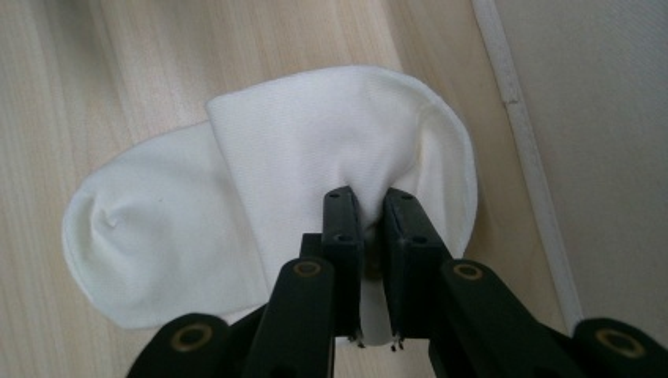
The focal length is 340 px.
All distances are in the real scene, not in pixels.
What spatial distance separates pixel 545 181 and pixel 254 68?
0.442 ft

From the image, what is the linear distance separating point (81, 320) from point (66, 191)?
0.190ft

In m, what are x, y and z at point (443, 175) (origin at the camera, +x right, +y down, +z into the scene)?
(0.035, -0.004, 0.109)

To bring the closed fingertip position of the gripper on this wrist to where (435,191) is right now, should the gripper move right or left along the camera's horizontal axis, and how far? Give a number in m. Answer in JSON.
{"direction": "right", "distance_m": 0.024}

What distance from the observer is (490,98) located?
0.152 m

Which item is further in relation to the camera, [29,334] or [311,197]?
[29,334]

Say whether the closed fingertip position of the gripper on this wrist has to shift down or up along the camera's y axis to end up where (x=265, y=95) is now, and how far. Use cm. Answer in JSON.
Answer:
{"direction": "up", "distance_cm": 3.4}

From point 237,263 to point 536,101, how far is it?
14.1 cm

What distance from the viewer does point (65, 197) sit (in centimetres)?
15.3

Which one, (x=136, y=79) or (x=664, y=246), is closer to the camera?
(x=664, y=246)

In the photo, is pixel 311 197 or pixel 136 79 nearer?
pixel 311 197

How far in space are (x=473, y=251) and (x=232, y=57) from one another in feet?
0.451

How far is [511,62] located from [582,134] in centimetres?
4.5

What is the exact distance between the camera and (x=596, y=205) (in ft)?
0.386

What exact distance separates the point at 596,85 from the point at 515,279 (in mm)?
84

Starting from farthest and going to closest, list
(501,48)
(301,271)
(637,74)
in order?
(501,48)
(637,74)
(301,271)

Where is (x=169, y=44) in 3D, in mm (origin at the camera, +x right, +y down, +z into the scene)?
(-75, -66, 155)

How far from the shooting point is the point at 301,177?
0.106m

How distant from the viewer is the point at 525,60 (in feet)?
0.443

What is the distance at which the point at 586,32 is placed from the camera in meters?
0.104

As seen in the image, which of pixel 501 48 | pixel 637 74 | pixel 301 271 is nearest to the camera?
pixel 301 271

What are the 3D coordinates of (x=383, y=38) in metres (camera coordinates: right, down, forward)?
(0.022, -0.068, 0.153)

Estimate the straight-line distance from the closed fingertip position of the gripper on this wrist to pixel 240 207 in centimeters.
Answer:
6.3

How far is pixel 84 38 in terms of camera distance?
0.510 feet

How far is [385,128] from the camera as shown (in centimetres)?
10.4

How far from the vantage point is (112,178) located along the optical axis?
15.1cm

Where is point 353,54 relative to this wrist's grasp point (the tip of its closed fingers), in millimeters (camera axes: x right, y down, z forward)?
(0, -67, 41)
